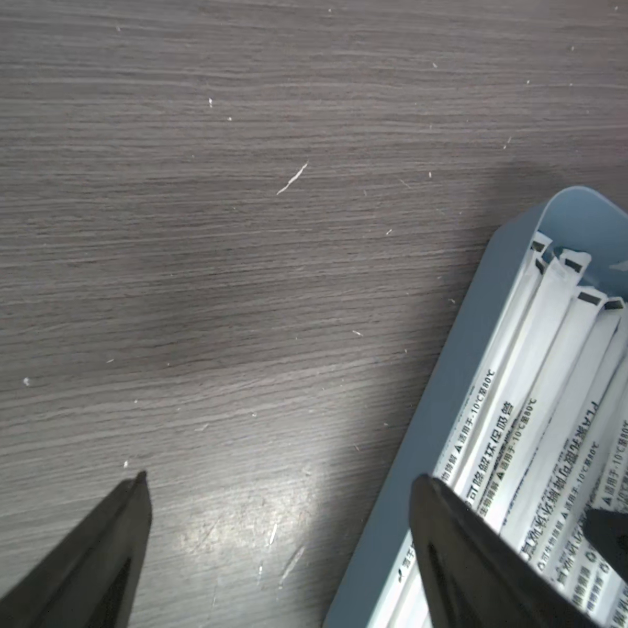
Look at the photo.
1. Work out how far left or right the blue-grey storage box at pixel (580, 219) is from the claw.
Probably 16.7 cm right.
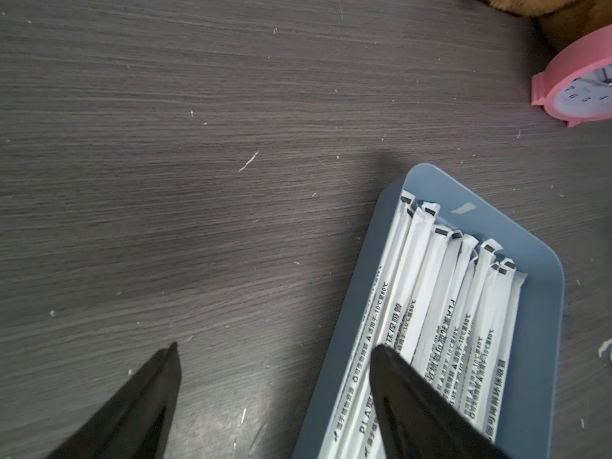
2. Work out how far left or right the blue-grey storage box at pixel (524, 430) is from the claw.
Probably 20.8 cm right.
